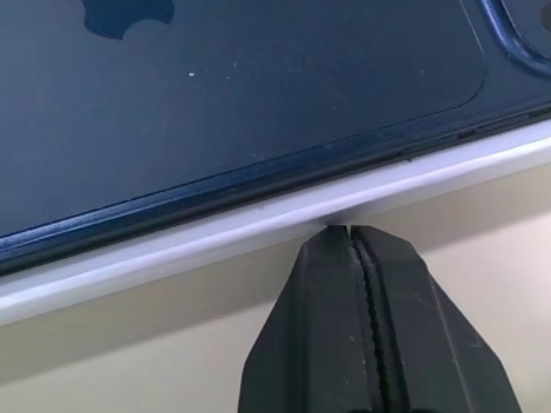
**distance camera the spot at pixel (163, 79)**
0.089 m

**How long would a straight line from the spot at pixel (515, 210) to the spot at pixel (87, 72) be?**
0.083 m

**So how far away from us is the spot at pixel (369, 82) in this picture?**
0.091 m

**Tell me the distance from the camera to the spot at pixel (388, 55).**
0.092 m

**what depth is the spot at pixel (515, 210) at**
0.106 m

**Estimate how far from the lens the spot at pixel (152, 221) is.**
0.085 m

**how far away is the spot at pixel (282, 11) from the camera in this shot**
0.092 m

